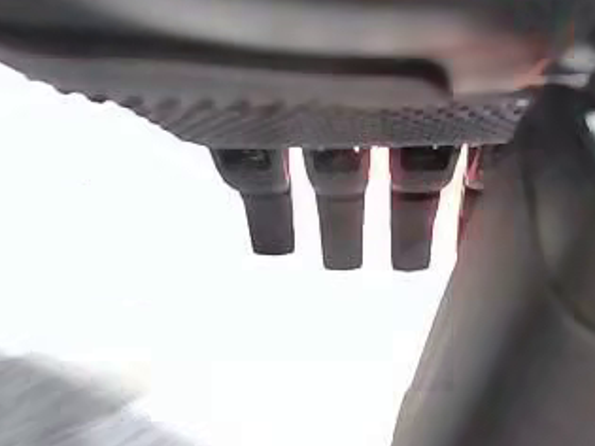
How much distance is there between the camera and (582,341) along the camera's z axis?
5.1cm

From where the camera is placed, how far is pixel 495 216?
0.063 metres

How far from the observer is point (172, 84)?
68 millimetres

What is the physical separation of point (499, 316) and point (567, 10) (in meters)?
0.030

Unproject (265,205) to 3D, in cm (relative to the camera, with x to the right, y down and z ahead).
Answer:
(-0.8, -0.4, 15.5)

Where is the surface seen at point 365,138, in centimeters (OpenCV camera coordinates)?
(1.0, -1.2, 8.6)

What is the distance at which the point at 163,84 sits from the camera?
69mm

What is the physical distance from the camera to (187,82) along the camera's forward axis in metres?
0.068

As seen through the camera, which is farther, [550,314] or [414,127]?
[414,127]

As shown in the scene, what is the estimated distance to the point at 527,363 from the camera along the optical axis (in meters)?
0.056

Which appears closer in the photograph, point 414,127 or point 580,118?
point 580,118

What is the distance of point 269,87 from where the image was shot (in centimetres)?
6.8

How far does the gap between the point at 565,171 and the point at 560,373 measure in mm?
20

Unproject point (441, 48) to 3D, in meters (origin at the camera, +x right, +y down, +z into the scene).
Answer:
(0.014, -0.016, 0.056)

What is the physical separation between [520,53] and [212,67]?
0.102ft

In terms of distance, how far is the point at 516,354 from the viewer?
2.23 inches

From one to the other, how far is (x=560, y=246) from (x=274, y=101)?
0.038 m

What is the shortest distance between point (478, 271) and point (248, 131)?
0.040m

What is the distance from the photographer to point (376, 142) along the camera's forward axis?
3.44 inches
